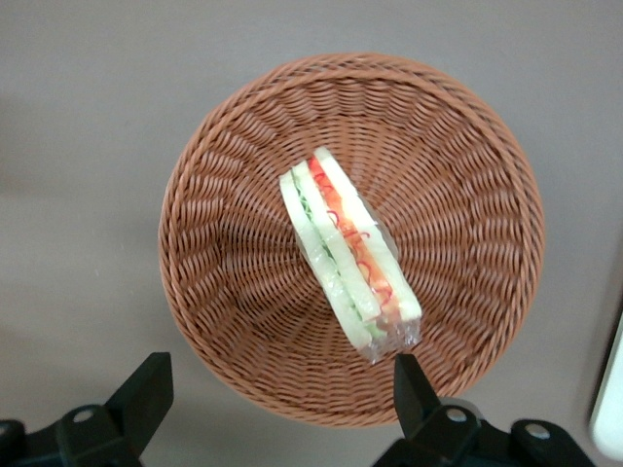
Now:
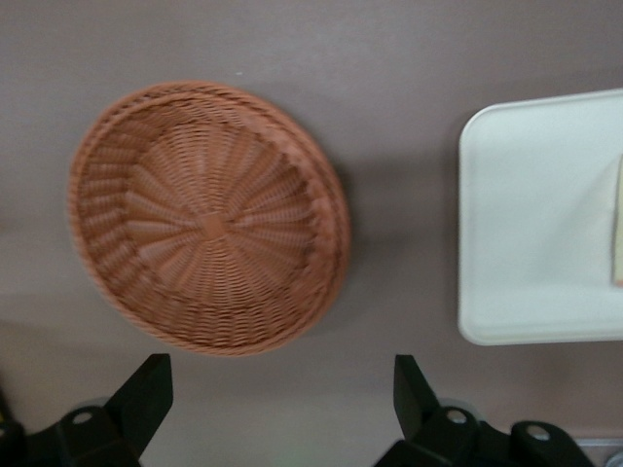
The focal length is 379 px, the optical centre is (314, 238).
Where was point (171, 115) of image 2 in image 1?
[348, 98]
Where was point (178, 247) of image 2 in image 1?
[281, 266]
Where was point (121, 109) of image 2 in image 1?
[301, 71]
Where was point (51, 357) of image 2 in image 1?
[28, 382]
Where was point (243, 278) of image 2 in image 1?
hidden
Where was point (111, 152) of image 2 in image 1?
[253, 123]
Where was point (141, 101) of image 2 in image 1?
[334, 69]
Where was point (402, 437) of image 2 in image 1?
on the gripper
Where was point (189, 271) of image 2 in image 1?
[284, 300]
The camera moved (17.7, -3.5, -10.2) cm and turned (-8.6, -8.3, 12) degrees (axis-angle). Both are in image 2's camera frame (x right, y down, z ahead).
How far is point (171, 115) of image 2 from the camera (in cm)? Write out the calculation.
Match in image 1: (348, 98)
Lens distortion: small
Corrected for the turn = (348, 98) rotated by (8.6, 8.3, -12) degrees = (369, 15)
Disparity in x = 369 - 171 = 198 px
Pixels from centre = 369 - 314 = 55 px
Depth = (focal length * move right - pixels from centre * move ahead) / disparity = (379 * 17.7 - 55 * (-10.2)) / 198 = (6708.3 - (-561)) / 198 = 7269.3 / 198 = 36.7 cm
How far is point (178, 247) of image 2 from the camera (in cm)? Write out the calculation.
Match in image 1: (281, 266)
Lens distortion: small
Corrected for the turn = (281, 266) rotated by (8.6, 8.3, -12) degrees = (336, 210)
Disparity in x = 336 - 178 = 158 px
Pixels from centre = 336 - 314 = 22 px
Depth = (focal length * move right - pixels from centre * move ahead) / disparity = (379 * 17.7 - 22 * (-10.2)) / 158 = (6708.3 - (-224.4)) / 158 = 6932.7 / 158 = 43.9 cm
